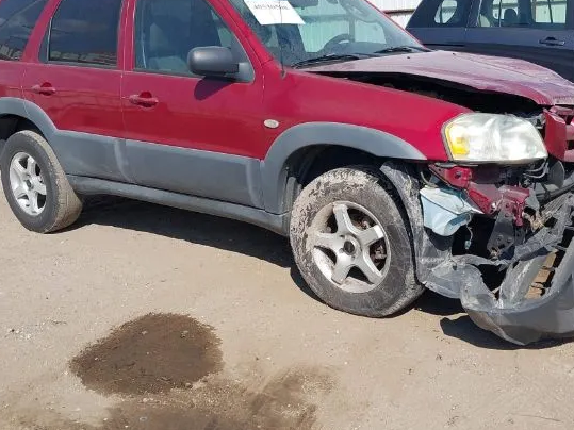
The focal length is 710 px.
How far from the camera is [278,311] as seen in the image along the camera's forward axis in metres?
4.14

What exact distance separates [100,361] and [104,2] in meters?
2.51

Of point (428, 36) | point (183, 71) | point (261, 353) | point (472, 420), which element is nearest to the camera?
point (472, 420)

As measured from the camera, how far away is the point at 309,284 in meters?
4.11

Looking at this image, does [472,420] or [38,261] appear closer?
[472,420]

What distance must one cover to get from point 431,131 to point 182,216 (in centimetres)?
297

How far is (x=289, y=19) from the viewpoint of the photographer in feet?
14.4

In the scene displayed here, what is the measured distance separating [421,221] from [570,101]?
1.16 metres

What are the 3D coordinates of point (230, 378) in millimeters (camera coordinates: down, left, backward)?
(790, 273, -3497)

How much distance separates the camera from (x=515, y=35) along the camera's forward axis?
7.72 meters

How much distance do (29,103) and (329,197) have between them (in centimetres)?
269

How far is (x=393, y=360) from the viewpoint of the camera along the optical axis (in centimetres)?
355

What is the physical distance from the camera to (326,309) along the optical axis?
4.12 meters

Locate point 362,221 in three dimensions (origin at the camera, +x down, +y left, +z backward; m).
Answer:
(0.04, -0.41, -3.88)

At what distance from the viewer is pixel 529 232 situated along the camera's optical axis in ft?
12.3

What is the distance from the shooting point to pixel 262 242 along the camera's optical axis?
5.25 metres

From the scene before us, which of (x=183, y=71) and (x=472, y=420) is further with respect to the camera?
(x=183, y=71)

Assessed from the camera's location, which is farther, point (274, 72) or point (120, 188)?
point (120, 188)

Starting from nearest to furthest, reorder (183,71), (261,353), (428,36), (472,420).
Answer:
(472,420) → (261,353) → (183,71) → (428,36)

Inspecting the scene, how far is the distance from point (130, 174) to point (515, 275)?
2664 millimetres

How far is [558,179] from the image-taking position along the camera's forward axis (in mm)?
3936

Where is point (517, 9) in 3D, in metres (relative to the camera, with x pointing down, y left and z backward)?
(-2.29, -2.56, -7.81)

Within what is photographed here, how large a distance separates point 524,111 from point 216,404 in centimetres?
224
